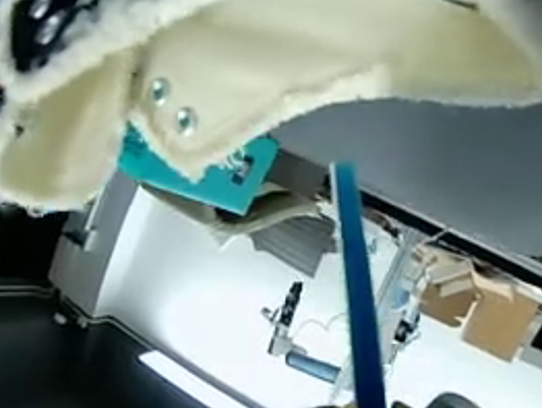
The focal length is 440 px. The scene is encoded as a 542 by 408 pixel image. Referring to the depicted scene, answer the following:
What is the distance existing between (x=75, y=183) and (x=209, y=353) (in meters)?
3.765

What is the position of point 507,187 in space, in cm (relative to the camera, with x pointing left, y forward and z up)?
(-20.1, 33.3, 1.7)

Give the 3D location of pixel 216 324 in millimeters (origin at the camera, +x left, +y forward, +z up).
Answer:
(502, 3676, -1026)

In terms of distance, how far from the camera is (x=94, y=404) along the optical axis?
3.746 metres

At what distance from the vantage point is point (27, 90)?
0.097 metres

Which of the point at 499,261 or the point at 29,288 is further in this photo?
the point at 29,288

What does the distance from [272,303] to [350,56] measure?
3492mm

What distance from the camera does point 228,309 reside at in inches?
143.66

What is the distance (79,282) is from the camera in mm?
4017

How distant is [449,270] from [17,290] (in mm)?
4037

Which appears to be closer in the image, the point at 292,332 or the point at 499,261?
the point at 499,261

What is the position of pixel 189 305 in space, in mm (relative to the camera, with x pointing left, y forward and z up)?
(754, 3783, -884)

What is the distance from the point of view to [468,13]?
117 mm

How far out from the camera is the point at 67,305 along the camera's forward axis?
4.092 metres

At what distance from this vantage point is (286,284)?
3493 millimetres

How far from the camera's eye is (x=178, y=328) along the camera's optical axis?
12.461 ft

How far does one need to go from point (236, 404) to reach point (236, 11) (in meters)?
3.858

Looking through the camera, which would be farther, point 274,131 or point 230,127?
point 274,131

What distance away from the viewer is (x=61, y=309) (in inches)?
162.01

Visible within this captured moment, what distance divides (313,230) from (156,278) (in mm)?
1598

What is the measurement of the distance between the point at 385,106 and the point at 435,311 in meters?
1.706

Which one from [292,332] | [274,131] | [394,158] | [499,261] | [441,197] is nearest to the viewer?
[394,158]

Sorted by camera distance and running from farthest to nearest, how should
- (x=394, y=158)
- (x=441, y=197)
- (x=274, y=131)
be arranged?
(x=274, y=131) > (x=441, y=197) > (x=394, y=158)
